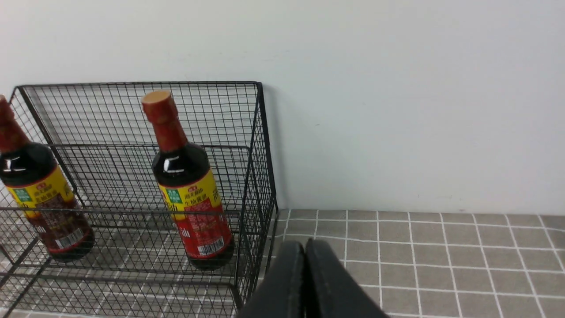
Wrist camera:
**Tell me the distance from the camera to point (175,259). Measure in inches. Just the number.**
23.8

**What's the distance to point (79,183) from the camera position (inches)? Just the number.**
27.5

**What distance separates point (44,151) from the camera (inches)? Just the number.**
19.6

**Checking: how far is point (477,65) from my camera right now (inches)? Just the number.**
18.7

